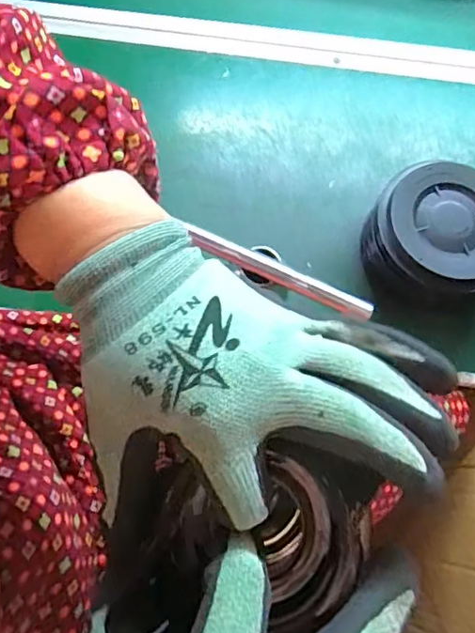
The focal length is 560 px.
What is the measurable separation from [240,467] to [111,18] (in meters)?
0.57

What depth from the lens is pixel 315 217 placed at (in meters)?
0.57

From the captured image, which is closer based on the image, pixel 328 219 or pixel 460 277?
pixel 460 277

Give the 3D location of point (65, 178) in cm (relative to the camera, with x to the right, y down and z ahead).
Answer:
(-7.8, -6.4, 24.4)

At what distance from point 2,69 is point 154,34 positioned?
420 millimetres

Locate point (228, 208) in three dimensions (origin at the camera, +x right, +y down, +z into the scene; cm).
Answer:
(-1.0, -11.5, 56.0)

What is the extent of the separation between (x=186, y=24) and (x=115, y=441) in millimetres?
535

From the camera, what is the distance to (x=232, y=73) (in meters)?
0.60

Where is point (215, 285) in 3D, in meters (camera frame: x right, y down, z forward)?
(-0.010, -0.017, 0.248)

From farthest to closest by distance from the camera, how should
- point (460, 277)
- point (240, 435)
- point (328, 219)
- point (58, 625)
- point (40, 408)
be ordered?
point (328, 219) → point (460, 277) → point (40, 408) → point (58, 625) → point (240, 435)

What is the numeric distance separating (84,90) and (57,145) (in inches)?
1.13

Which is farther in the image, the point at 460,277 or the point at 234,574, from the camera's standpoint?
the point at 460,277

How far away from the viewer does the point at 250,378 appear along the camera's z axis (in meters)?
0.22

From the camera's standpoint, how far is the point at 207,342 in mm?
227

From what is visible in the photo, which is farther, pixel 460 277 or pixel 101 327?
pixel 460 277

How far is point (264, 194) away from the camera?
572mm

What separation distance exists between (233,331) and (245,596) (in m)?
0.09

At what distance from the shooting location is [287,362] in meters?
0.23

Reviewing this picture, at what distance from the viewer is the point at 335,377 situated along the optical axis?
0.781ft

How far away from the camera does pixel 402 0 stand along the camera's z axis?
24.82 inches

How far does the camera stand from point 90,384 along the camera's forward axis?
0.798 feet

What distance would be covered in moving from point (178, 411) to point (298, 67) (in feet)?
1.68

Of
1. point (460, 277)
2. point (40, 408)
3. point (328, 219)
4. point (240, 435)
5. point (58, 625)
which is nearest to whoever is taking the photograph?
point (240, 435)
